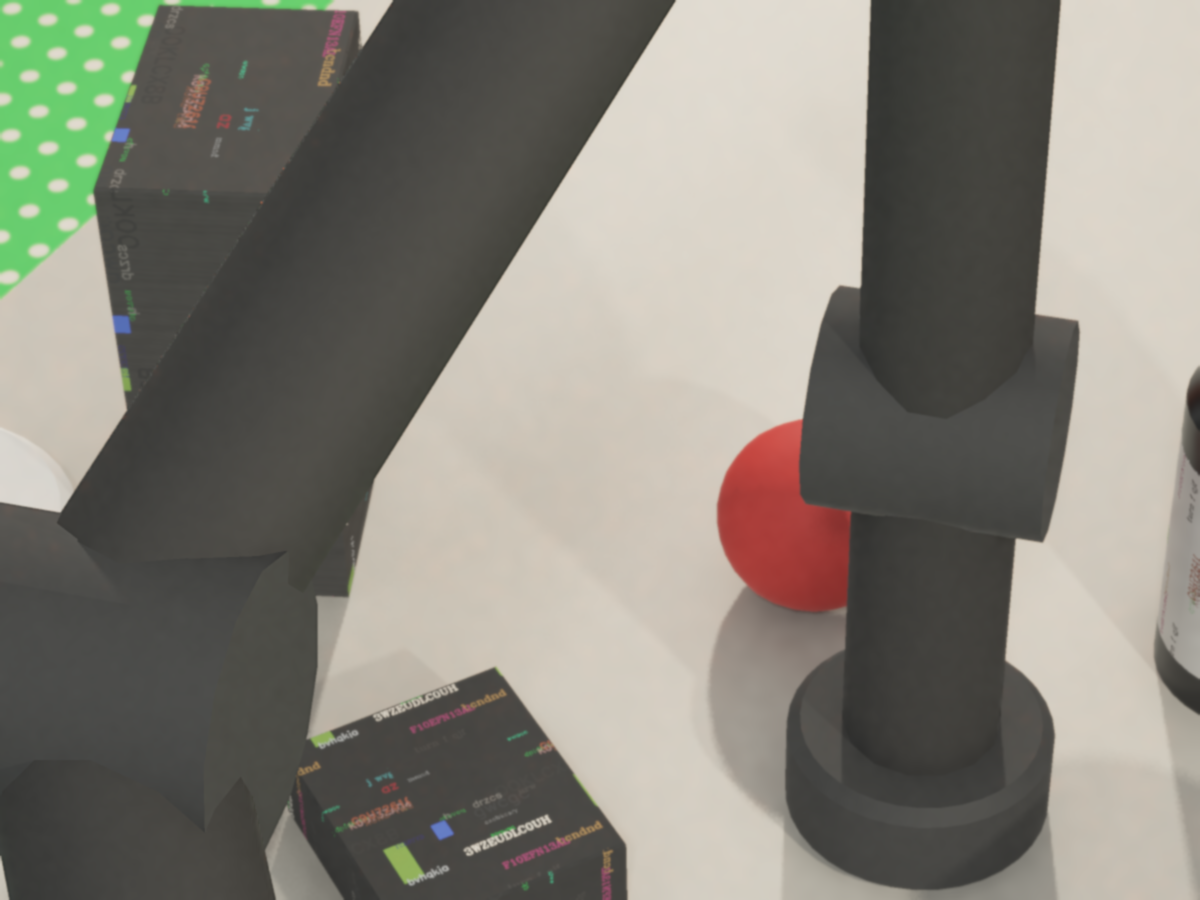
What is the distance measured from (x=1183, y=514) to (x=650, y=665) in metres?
0.18

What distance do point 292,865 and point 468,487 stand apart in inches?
6.94

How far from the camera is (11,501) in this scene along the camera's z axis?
1.05m

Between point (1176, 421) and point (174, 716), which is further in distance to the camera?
point (1176, 421)

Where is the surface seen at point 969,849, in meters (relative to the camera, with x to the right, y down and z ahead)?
(0.108, 0.116, 0.922)

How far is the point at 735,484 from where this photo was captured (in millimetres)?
1004

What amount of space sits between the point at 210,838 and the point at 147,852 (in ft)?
0.04

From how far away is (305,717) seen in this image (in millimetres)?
610

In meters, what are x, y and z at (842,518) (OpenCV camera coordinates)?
(0.076, 0.021, 0.988)

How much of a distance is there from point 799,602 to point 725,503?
39mm

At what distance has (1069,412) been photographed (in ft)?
2.87

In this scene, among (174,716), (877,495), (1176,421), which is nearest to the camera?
(174,716)

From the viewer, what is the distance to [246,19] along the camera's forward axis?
100.2 centimetres

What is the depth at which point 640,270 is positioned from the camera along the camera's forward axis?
1166 millimetres

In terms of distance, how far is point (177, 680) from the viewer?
55.7 cm

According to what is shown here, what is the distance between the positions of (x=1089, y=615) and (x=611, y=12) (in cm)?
47.0

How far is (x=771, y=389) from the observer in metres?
1.11

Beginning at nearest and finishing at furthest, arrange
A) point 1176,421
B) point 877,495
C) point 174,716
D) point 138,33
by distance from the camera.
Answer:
point 174,716 < point 877,495 < point 1176,421 < point 138,33

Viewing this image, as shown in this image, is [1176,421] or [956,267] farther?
[1176,421]

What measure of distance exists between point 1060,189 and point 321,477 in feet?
2.17

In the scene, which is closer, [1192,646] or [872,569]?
[872,569]

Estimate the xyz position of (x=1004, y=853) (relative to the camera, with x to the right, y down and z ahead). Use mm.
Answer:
(119, 119, 931)

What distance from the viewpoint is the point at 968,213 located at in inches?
30.99
